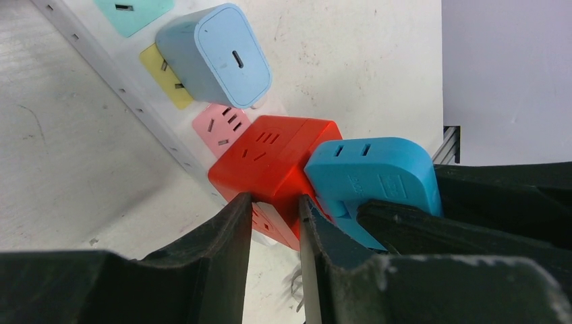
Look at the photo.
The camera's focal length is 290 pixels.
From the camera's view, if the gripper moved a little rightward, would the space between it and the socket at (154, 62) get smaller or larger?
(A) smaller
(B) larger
(B) larger
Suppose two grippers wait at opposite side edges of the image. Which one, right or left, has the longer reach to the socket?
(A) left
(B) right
(B) right
